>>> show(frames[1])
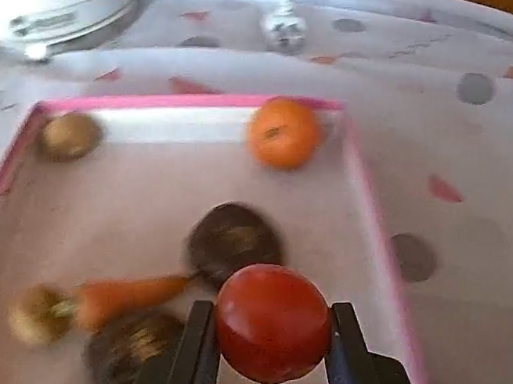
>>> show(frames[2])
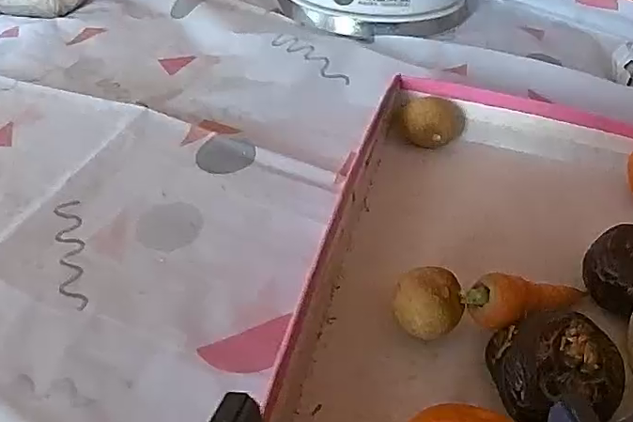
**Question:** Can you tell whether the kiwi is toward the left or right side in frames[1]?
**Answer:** left

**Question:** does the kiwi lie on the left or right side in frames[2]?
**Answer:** right

